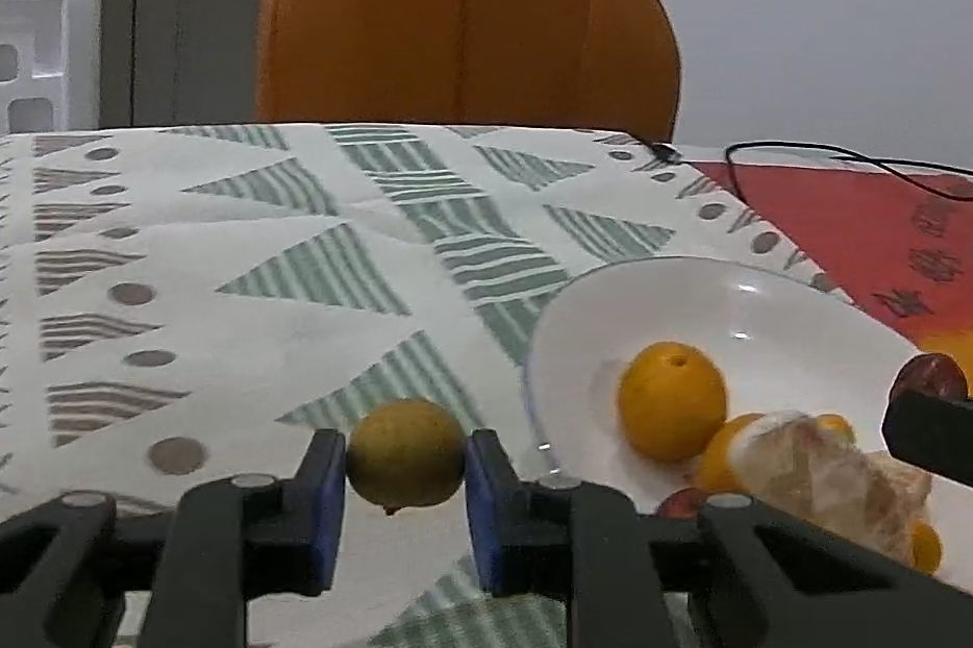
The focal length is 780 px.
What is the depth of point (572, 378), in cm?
26.5
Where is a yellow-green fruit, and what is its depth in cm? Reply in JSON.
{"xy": [407, 445], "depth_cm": 14.1}
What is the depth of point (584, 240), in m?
0.409
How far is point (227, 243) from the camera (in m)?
0.350
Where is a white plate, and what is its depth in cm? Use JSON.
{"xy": [790, 347], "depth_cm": 31.5}
